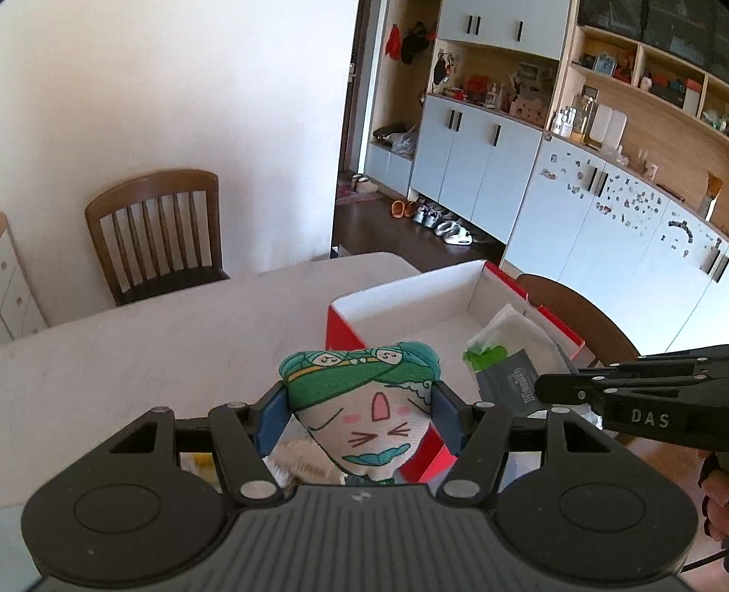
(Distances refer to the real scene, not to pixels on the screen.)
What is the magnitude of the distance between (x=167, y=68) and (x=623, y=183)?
6.594 ft

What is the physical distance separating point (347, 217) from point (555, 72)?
1.844 metres

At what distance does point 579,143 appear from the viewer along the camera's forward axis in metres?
1.522

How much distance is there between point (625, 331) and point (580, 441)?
2.054 meters

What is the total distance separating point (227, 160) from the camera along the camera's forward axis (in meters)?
1.060

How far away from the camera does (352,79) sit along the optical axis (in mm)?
2633

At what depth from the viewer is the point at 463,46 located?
2.010m

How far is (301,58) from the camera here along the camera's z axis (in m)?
0.970

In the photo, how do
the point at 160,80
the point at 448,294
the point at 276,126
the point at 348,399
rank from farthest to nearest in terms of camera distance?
the point at 276,126 → the point at 160,80 → the point at 448,294 → the point at 348,399

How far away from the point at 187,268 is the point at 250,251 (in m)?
0.294

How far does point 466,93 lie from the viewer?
2208 mm

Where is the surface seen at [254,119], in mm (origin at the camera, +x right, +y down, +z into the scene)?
(-369, -601, 1021)

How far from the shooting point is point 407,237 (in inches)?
94.55

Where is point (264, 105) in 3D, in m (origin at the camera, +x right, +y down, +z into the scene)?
(-0.336, -0.647, 1.012)

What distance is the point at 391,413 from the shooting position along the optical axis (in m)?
0.131

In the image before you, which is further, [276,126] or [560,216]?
[560,216]

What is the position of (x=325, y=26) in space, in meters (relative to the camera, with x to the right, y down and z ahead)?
(-0.130, -0.937, 0.926)

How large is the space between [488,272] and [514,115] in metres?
1.963

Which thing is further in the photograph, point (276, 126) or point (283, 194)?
point (283, 194)

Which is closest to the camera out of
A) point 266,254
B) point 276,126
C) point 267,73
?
point 267,73

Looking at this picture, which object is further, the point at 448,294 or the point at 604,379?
the point at 448,294

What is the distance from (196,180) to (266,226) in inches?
15.70

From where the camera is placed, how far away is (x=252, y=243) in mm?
1318
